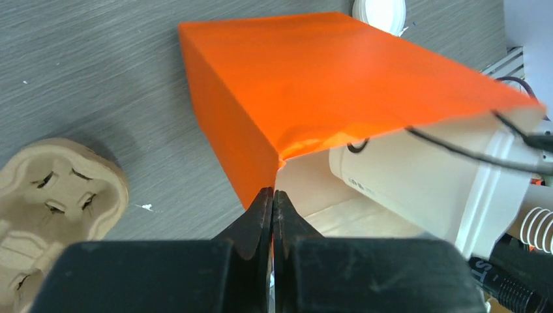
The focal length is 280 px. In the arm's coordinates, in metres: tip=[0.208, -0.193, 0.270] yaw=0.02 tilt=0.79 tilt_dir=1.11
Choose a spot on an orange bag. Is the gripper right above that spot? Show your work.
Orange bag: pixel (310, 83)
Spot straight below the gripper: (193, 138)
Offset right in the image ≈ 0.043 m
Offset up in the image ≈ 0.059 m
Image right, in the arm's axes = (cos(yaw), sin(yaw)) = (cos(0.02), sin(0.02)) = (1.000, 0.020)
Image up, in the arm's axes = (-sin(yaw), cos(yaw)) = (-0.020, 1.000)
Move = offset right × image right + offset up × image up = 0.043 × (1.000, 0.020) + 0.059 × (-0.020, 1.000) = (0.042, 0.060) m
New position = tip + move = (0.208, -0.193) + (0.042, 0.060) = (0.250, -0.133) m
Length of the move = √(0.042² + 0.060²) = 0.073 m
Lined up (within 0.02 m)? 0.073 ≥ 0.02, so no
